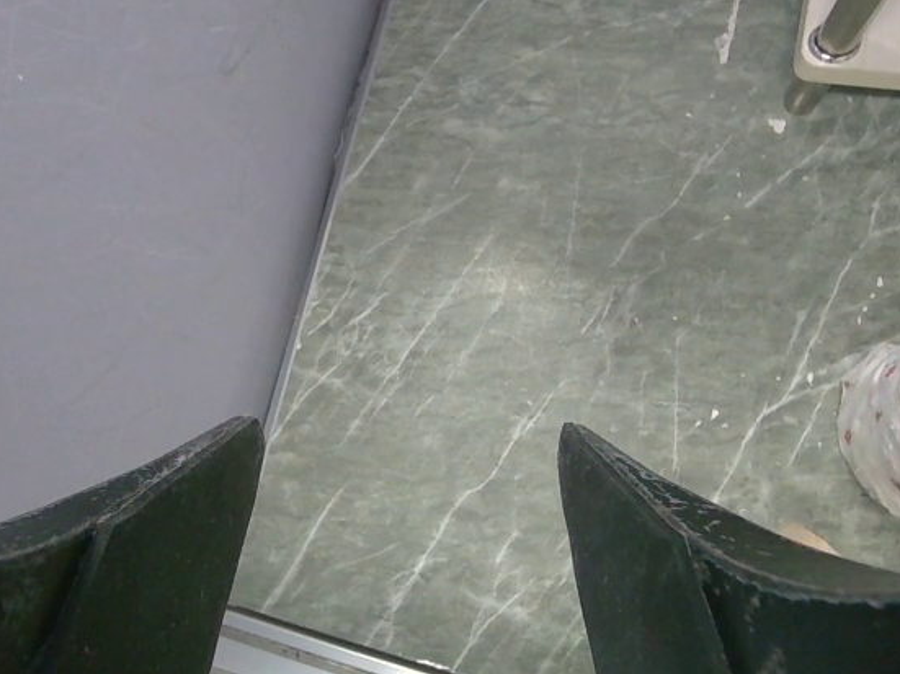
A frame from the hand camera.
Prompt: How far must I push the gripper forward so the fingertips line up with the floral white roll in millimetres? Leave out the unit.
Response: 120

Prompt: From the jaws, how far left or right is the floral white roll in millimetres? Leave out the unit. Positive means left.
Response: -249

